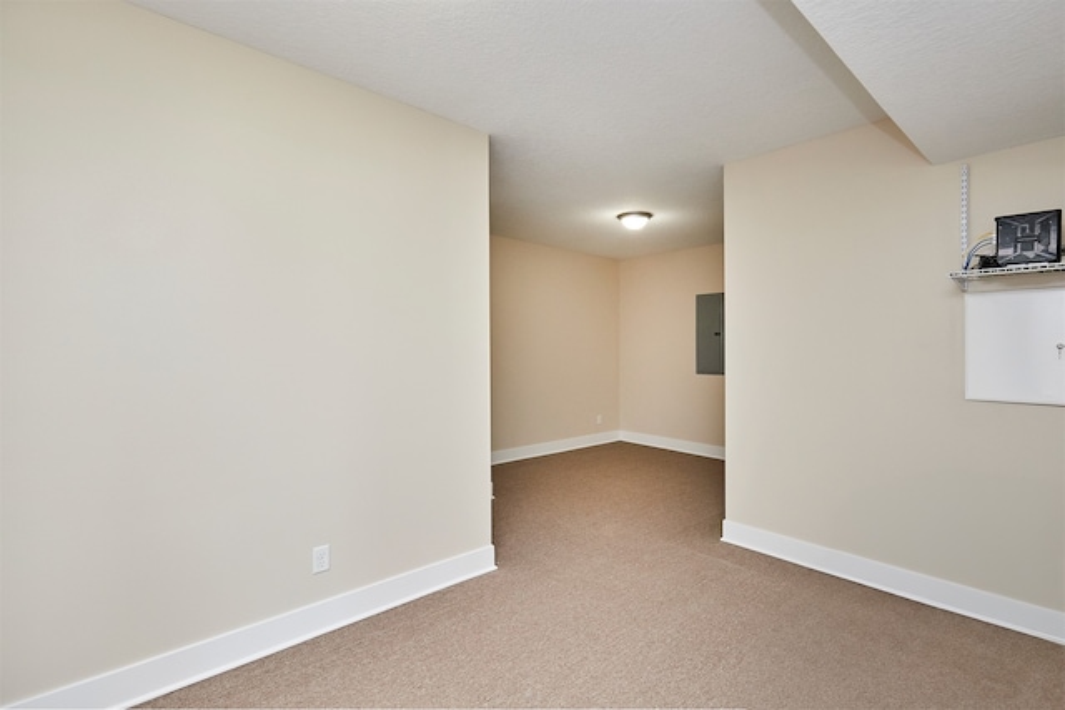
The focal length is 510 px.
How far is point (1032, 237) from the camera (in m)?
2.234
